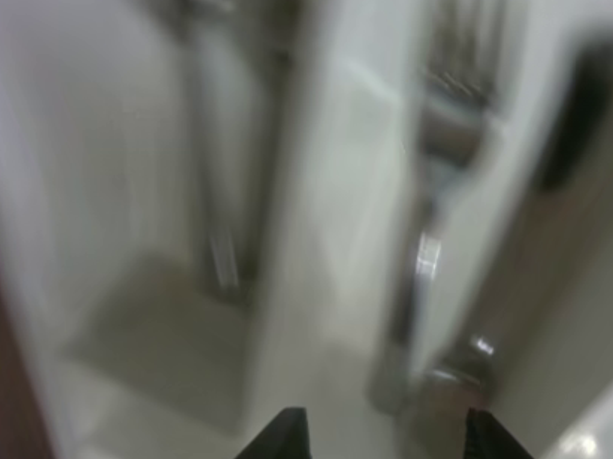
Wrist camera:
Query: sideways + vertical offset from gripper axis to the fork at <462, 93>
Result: Right 2.5 centimeters, up 5.4 centimeters
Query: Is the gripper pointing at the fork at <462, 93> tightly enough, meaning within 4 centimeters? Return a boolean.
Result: False
